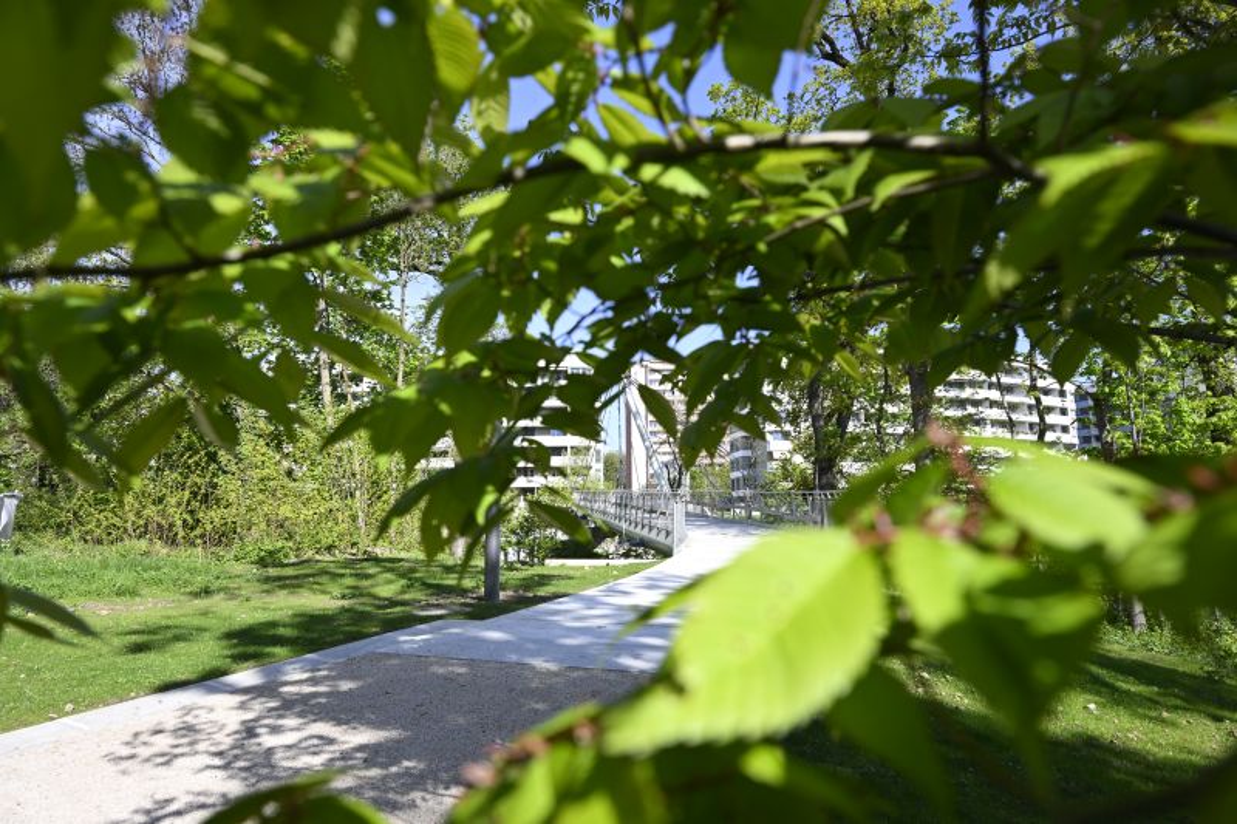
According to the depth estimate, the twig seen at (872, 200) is 582 mm from the camera.
